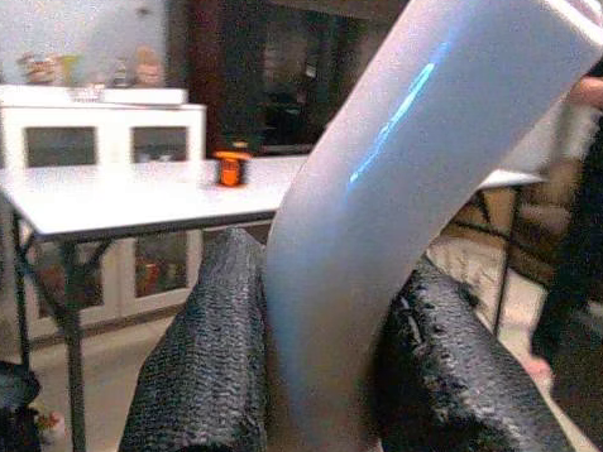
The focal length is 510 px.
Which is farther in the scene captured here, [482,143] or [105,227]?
[105,227]

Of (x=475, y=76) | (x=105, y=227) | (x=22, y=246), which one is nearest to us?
(x=475, y=76)

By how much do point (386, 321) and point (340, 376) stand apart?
10 mm

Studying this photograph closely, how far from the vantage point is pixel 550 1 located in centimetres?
6.5

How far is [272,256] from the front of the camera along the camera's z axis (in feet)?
0.25

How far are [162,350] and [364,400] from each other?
0.03m

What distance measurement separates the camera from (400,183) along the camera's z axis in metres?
0.07

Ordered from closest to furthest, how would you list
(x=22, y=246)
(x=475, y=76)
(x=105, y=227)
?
(x=475, y=76), (x=105, y=227), (x=22, y=246)

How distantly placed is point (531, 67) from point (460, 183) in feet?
0.06

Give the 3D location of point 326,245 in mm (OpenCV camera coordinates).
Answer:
(3, 3, 70)

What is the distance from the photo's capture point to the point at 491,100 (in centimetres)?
6.7

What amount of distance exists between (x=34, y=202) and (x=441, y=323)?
1.03m

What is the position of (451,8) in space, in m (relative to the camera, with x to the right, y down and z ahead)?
(0.019, -0.028, 0.066)

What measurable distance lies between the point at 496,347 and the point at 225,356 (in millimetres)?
34

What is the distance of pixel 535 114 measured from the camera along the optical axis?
6.9 centimetres

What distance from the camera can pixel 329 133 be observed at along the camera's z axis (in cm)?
7.5

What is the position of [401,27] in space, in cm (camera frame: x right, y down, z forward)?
(1.4, -2.8, 7.1)

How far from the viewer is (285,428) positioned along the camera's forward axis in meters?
0.08

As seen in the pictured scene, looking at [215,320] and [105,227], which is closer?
[215,320]

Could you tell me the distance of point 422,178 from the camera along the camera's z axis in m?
0.07

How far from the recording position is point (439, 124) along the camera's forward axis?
67 millimetres

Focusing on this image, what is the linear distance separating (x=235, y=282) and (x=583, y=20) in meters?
0.06

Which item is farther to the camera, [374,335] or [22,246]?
[22,246]
